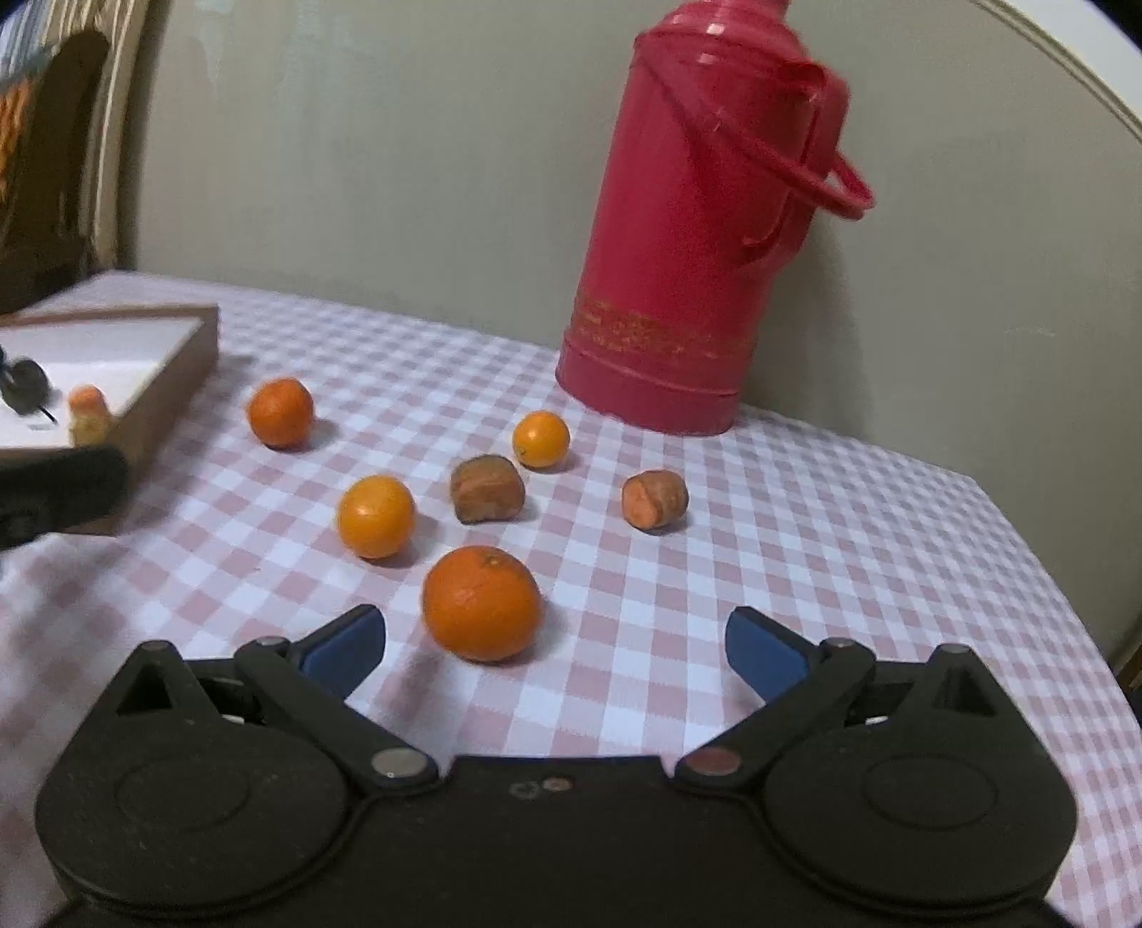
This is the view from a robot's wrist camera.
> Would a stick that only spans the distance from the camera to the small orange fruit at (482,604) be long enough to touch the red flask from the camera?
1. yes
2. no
2
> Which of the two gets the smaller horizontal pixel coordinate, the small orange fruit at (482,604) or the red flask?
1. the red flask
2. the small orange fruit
2
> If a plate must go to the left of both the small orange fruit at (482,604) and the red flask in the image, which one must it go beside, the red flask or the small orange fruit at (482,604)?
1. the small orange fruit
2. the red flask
1
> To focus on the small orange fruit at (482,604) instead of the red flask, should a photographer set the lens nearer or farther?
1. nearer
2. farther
1
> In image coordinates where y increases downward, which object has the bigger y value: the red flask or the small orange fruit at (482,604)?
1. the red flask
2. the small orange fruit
2
